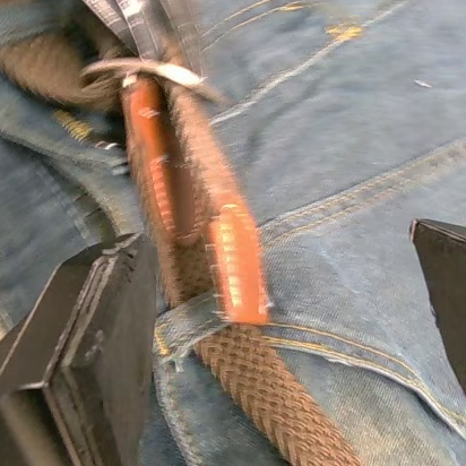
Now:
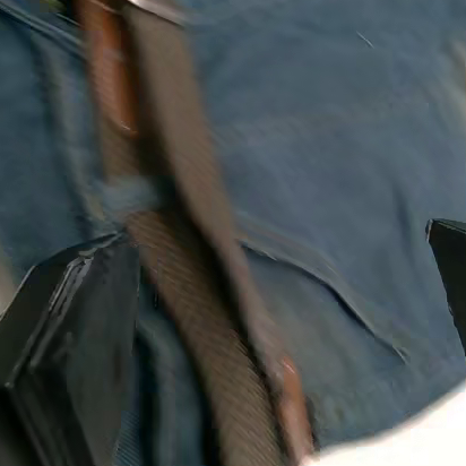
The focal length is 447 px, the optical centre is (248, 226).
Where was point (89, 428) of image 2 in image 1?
on the gripper
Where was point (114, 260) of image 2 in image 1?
on the gripper
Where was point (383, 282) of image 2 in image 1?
out of view
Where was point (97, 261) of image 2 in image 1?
on the gripper
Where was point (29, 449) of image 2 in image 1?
on the gripper
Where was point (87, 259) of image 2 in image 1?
on the gripper
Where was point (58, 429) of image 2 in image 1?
on the gripper
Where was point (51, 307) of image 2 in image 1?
on the gripper
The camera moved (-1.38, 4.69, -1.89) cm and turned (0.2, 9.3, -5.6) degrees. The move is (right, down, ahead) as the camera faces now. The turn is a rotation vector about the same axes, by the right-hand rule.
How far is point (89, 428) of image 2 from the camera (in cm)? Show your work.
Match in image 1: it moves with the camera, so can't triangulate
Depth by eye ≈ 6.5 cm
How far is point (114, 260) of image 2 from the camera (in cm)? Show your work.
Match in image 1: it moves with the camera, so can't triangulate
Depth by eye ≈ 8.3 cm
